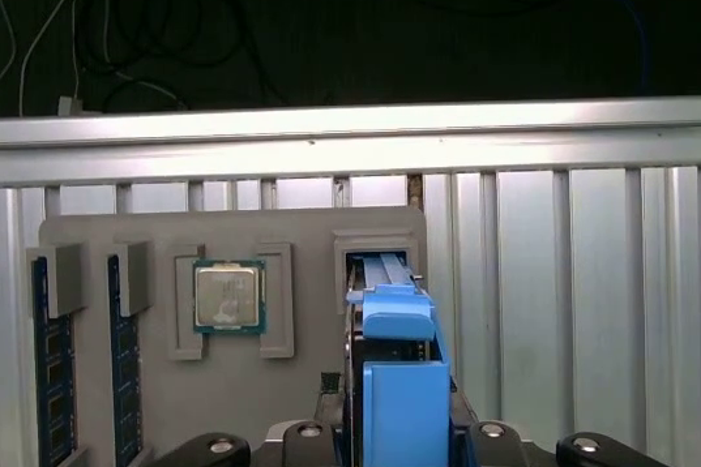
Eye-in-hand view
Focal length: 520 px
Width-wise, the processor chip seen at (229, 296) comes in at 3.6 centimetres.
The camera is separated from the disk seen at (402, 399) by 12.0 centimetres.
